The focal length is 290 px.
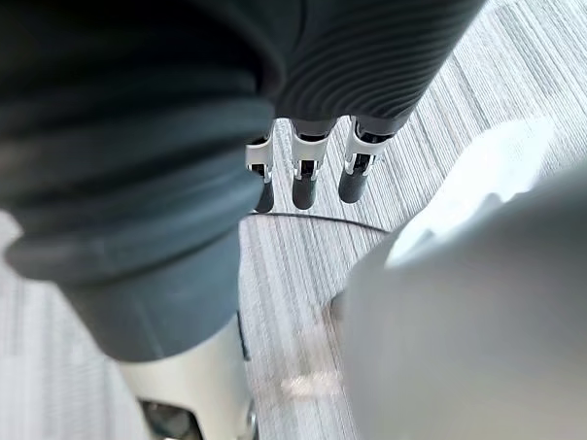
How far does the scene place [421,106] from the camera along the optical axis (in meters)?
0.542

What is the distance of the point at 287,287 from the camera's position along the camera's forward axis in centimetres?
55.0

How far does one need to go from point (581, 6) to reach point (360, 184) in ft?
2.138

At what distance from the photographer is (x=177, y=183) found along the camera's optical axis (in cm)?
5.1

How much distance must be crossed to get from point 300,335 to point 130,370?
0.499 m

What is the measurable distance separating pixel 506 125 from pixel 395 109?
517 millimetres

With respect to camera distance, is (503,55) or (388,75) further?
(503,55)

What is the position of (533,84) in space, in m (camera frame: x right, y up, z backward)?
(0.392, 0.223, -0.496)

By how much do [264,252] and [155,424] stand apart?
0.519 metres

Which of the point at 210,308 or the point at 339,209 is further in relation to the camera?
the point at 339,209

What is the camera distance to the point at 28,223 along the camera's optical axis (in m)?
0.045

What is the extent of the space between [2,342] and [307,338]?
92.0 cm

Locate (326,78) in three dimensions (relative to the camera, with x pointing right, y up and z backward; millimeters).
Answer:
(8, 34, -72)

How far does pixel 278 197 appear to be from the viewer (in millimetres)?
594

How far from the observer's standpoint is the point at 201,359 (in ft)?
0.203

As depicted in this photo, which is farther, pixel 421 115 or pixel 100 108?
pixel 421 115

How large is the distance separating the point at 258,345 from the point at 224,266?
0.532 m

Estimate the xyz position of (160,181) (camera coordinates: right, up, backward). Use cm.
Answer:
(-2.2, 0.7, -4.9)

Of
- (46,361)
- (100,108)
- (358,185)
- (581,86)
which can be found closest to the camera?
(100,108)

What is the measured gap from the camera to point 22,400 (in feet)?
2.361

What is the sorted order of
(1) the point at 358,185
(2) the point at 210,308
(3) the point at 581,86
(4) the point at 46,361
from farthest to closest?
(4) the point at 46,361 > (3) the point at 581,86 > (1) the point at 358,185 > (2) the point at 210,308

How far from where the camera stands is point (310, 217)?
0.564 metres

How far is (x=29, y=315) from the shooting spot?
776 millimetres
